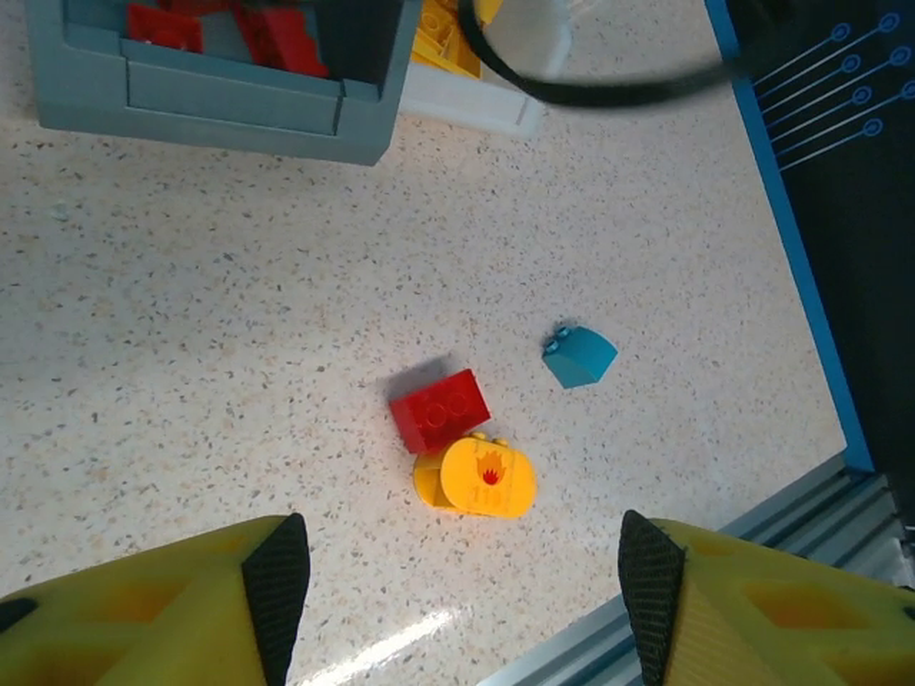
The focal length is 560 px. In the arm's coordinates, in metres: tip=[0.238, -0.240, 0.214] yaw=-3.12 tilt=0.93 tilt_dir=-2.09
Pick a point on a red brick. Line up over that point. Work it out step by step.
Red brick: pixel (439, 409)
Going straight down, the gripper lands at: (220, 519)
Gap right in the image ~ 0.102 m
Gap up in the image ~ 0.058 m
Image right, in the arm's axes = (cos(yaw), sin(yaw)) = (cos(-3.12), sin(-3.12)) = (-1.000, -0.022)
Image up, in the arm's axes = (-sin(yaw), cos(yaw)) = (0.022, -1.000)
Move = gap right * image right + gap up * image up = 0.102 * (-1.000, -0.022) + 0.058 * (0.022, -1.000) = (-0.101, -0.060) m
New position = tip + move = (0.238, -0.240) + (-0.101, -0.060) = (0.137, -0.300) m
Distance to move = sqrt((-0.101)**2 + (-0.060)**2) = 0.117 m
Lined up before moving (within 0.02 m)? 0.117 >= 0.02, so no
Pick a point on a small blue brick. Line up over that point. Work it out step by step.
Small blue brick: pixel (579, 356)
Going straight down, the gripper lands at: (220, 519)
Gap right in the image ~ 0.206 m
Gap up in the image ~ 0.102 m
Image right, in the arm's axes = (cos(yaw), sin(yaw)) = (cos(-3.12), sin(-3.12)) = (-1.000, -0.022)
Image up, in the arm's axes = (-sin(yaw), cos(yaw)) = (0.022, -1.000)
Move = gap right * image right + gap up * image up = 0.206 * (-1.000, -0.022) + 0.102 * (0.022, -1.000) = (-0.204, -0.107) m
New position = tip + move = (0.238, -0.240) + (-0.204, -0.107) = (0.034, -0.347) m
Distance to move = sqrt((-0.204)**2 + (-0.107)**2) = 0.230 m
Lined up before moving (within 0.02 m)? 0.230 >= 0.02, so no
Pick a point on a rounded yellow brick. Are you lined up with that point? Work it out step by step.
Rounded yellow brick: pixel (485, 476)
Going straight down, the gripper lands at: (220, 519)
Gap right in the image ~ 0.126 m
Gap up in the image ~ 0.022 m
Image right, in the arm's axes = (cos(yaw), sin(yaw)) = (cos(-3.12), sin(-3.12)) = (-1.000, -0.022)
Image up, in the arm's axes = (-sin(yaw), cos(yaw)) = (0.022, -1.000)
Move = gap right * image right + gap up * image up = 0.126 * (-1.000, -0.022) + 0.022 * (0.022, -1.000) = (-0.126, -0.025) m
New position = tip + move = (0.238, -0.240) + (-0.126, -0.025) = (0.112, -0.265) m
Distance to move = sqrt((-0.126)**2 + (-0.025)**2) = 0.128 m
Lined up (within 0.02 m)? 0.128 >= 0.02, so no
